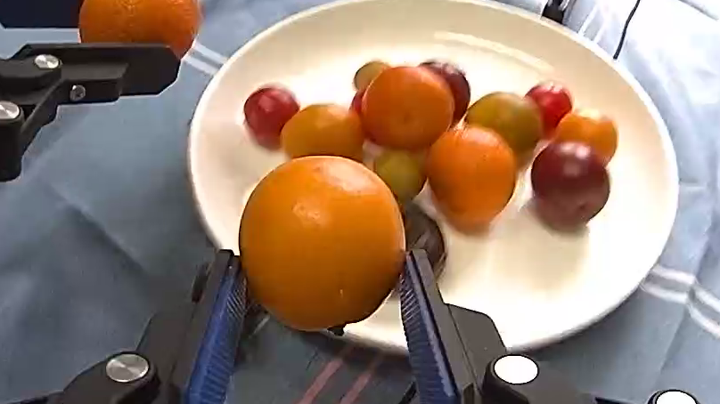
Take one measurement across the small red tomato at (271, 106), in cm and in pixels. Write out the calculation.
True size ≈ 3.0 cm
Edge pixels: (254, 137), (282, 87)
Size in pixels = √((282 − 254)² + (137 − 87)²) = 57 px
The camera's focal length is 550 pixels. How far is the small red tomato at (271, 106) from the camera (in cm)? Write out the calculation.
Depth = focal length × true size ÷ size in pixels = 550 × 3.0 ÷ 57 = 28.9 cm
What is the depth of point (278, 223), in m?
0.11
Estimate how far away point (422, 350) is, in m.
0.09
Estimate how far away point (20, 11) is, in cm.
17.9
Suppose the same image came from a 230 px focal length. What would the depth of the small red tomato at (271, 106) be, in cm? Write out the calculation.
Depth = focal length × true size ÷ size in pixels = 230 × 3.0 ÷ 57 = 12.1 cm
